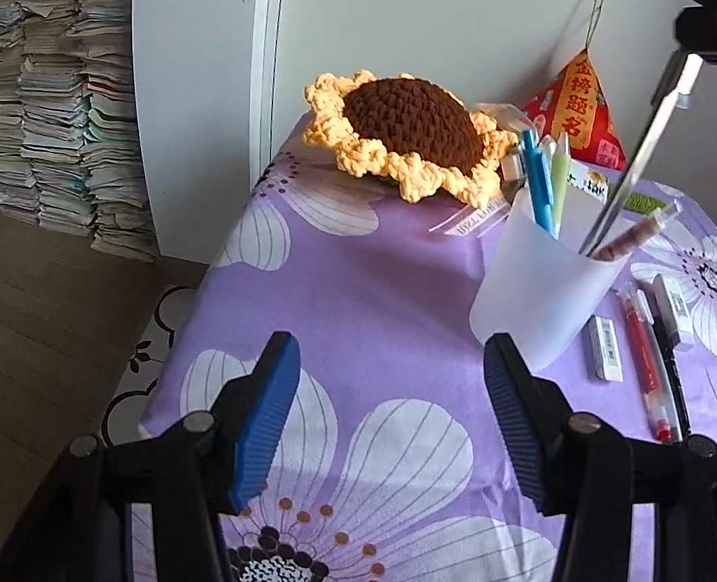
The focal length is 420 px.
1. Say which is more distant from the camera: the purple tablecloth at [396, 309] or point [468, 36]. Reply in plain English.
Between the purple tablecloth at [396, 309] and point [468, 36], the object deeper in the scene is point [468, 36].
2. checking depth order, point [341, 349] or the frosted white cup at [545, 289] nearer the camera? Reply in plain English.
Of the two, point [341, 349] and the frosted white cup at [545, 289], the one nearest the camera is the frosted white cup at [545, 289].
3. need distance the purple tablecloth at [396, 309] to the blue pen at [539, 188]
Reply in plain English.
The distance of the purple tablecloth at [396, 309] from the blue pen at [539, 188] is about 11.7cm.
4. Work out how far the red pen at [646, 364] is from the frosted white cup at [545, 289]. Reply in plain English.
Between the red pen at [646, 364] and the frosted white cup at [545, 289], the distance is 13.2cm.
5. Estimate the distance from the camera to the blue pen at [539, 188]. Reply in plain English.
The z-distance from the camera to the blue pen at [539, 188] is 20.4cm.
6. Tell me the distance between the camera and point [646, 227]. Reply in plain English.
The distance between the lens and point [646, 227] is 16.2cm.
